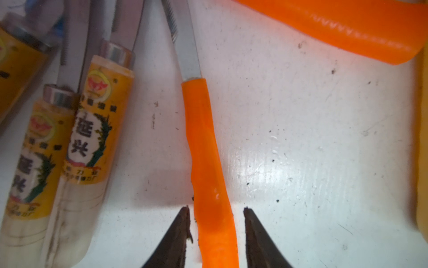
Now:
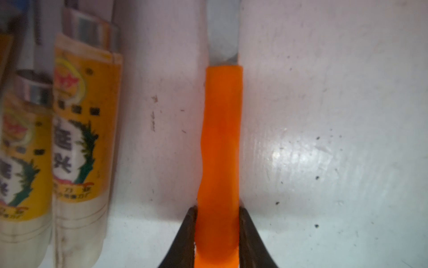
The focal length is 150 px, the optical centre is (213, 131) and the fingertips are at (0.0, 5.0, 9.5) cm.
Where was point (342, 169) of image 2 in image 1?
[288, 153]
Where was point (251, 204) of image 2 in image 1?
[229, 186]
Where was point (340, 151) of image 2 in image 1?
[285, 140]
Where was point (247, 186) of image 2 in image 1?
[225, 171]
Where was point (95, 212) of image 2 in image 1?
[95, 197]
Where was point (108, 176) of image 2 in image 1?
[109, 167]
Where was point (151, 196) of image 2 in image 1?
[146, 187]
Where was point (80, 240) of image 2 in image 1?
[78, 224]
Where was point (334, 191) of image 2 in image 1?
[286, 171]
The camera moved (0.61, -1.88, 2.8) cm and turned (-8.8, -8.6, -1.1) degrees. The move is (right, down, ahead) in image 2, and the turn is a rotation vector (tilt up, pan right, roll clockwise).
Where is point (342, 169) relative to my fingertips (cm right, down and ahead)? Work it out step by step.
In image 1: (288, 153)
Lens distortion: small
Corrected for the turn = (288, 153) rotated by (8.8, 8.6, 1.1) degrees = (317, 132)
Shift in y = 132 - 169 = -37 px
Pixels from centre = 132 - 131 = 1 px
Depth = (focal length * move down - pixels from centre * move ahead) / shift = (150 * (-1.88) - 1 * 2.8) / (-37) = (-282 - 2.8) / (-37) = -284.8 / (-37) = 7.7 cm
Right of the camera ≈ 6.6 cm
Down from the camera ≈ 1.8 cm
Offset = (right, down, depth) - fingertips = (6.6, 1.8, 7.7) - (0.0, 5.0, 9.5) = (6.6, -3.2, -1.8) cm
Between the fingers? no
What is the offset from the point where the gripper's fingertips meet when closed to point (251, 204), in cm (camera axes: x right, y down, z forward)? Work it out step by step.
In image 1: (229, 186)
Lens distortion: small
Corrected for the turn = (229, 186) rotated by (8.8, 8.6, 1.1) degrees = (250, 163)
Shift in y = 163 - 204 = -41 px
Pixels from centre = 163 - 131 = 32 px
Depth = (focal length * move down - pixels from centre * move ahead) / shift = (150 * (-1.88) - 32 * 2.8) / (-41) = (-282 - 89.6) / (-41) = -371.6 / (-41) = 9.1 cm
Right of the camera ≈ 2.3 cm
Down from the camera ≈ 4.1 cm
Offset = (right, down, depth) - fingertips = (2.3, 4.1, 9.1) - (0.0, 5.0, 9.5) = (2.3, -0.9, -0.4) cm
Between the fingers? maybe
